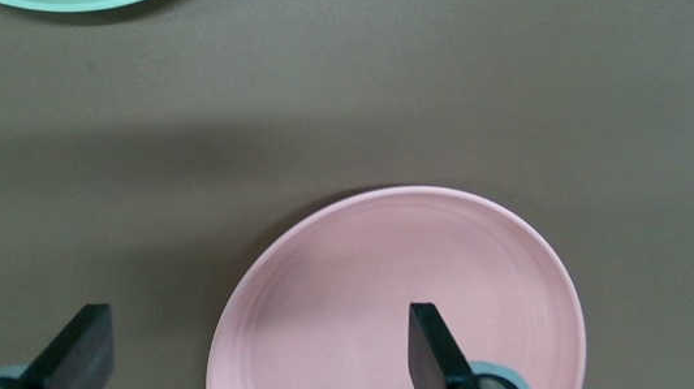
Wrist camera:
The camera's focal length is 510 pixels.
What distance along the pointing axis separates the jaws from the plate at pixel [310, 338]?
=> Something like 97 mm.
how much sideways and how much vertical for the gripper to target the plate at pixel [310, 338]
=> Roughly 19 mm right and 60 mm down.
